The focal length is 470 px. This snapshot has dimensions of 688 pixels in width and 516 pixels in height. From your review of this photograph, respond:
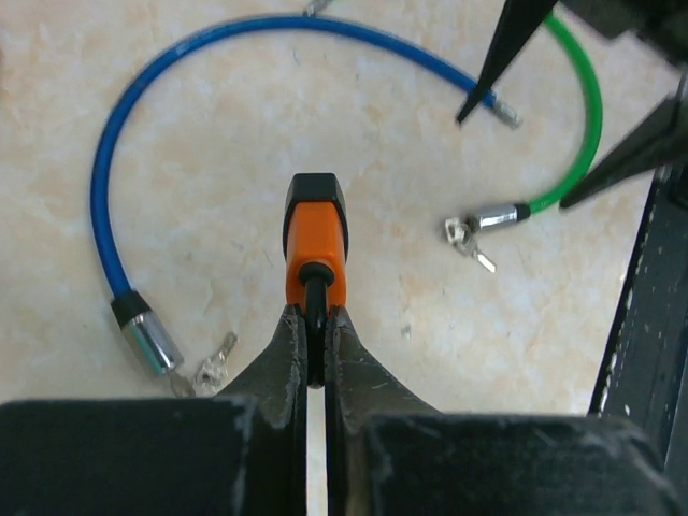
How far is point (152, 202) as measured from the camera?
0.34m

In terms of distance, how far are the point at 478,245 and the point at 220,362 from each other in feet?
0.77

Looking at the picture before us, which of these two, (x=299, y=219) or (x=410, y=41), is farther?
(x=410, y=41)

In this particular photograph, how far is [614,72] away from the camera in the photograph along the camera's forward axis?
51.6 cm

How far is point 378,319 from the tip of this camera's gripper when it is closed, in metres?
0.22

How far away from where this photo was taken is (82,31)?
1.207 ft

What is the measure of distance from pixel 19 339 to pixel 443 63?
418 millimetres

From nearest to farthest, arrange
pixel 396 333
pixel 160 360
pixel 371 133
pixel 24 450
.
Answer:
pixel 24 450, pixel 160 360, pixel 396 333, pixel 371 133

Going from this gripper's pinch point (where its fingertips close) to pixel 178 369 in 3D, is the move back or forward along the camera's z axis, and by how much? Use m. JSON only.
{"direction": "forward", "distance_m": 0.164}

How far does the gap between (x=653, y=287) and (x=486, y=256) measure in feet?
0.55

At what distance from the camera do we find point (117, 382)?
0.30 m

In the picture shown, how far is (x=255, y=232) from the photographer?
1.170ft

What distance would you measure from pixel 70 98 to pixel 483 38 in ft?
1.29

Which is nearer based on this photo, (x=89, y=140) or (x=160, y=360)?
(x=160, y=360)

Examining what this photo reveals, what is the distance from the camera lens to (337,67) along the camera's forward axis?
42.3cm

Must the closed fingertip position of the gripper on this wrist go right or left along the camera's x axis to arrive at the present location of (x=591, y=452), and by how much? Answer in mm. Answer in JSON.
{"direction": "right", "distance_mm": 25}

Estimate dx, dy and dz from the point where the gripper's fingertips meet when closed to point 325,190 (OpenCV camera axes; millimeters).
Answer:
(1, -42, 10)

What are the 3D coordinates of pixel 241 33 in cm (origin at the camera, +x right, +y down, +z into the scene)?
(-9.2, -19.9, 40.7)

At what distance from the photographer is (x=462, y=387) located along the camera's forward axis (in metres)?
0.36

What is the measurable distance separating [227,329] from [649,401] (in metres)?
0.36

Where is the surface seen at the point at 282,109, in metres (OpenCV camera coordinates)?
(-0.053, -0.127, 0.395)

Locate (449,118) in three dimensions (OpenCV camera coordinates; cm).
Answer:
(9.8, -13.0, 43.9)

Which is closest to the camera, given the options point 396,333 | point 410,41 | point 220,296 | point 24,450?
point 24,450

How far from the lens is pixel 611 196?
18.19 inches

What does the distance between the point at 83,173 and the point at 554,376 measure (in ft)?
1.32

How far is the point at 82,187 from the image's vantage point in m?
0.33

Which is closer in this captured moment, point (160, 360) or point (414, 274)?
point (160, 360)
